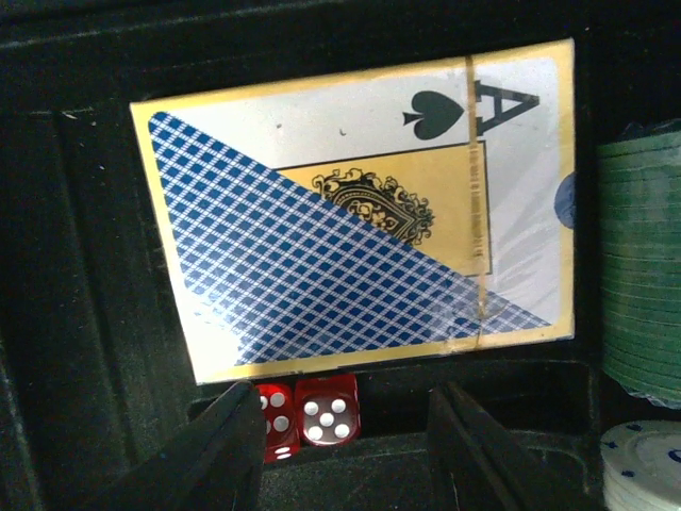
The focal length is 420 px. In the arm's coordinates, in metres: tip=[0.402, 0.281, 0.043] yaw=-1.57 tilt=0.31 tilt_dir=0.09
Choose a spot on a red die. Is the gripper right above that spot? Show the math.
Red die: pixel (327, 405)
Going straight down, the gripper lands at: (347, 382)
Offset right in the picture ~ -0.005 m
Offset up in the picture ~ -0.006 m
Picture right, in the arm's axes = (cos(yaw), sin(yaw)) = (cos(-1.57), sin(-1.57)) = (0.001, -1.000)
Picture up, in the arm's axes = (-sin(yaw), cos(yaw)) = (1.000, 0.001)
Move = offset right * picture right + offset up * picture up = -0.005 * (0.001, -1.000) + (-0.006) * (1.000, 0.001) = (-0.006, 0.005) m
Target = tip + move = (0.402, 0.281) + (-0.006, 0.005) = (0.396, 0.286) m
Distance to move = sqrt((-0.006)**2 + 0.005**2) = 0.008 m
Lined up (within 0.02 m)? 0.008 < 0.02, so yes
